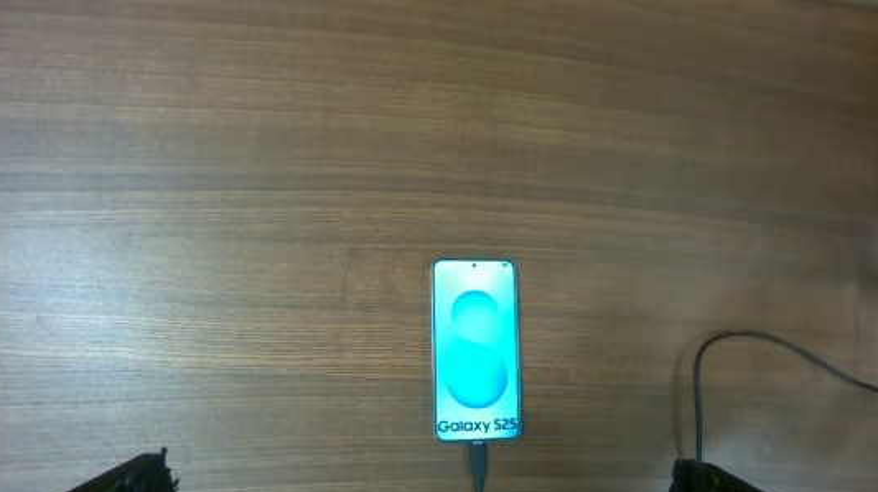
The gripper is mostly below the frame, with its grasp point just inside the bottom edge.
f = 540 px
Distance the end effector must still advance to come level with the phone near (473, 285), in metres? Return JSON. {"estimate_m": 0.326}
What's the horizontal offset of the phone from the tool tip in this view, in metres? Return JSON. Use signs: + is right. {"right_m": 0.033}
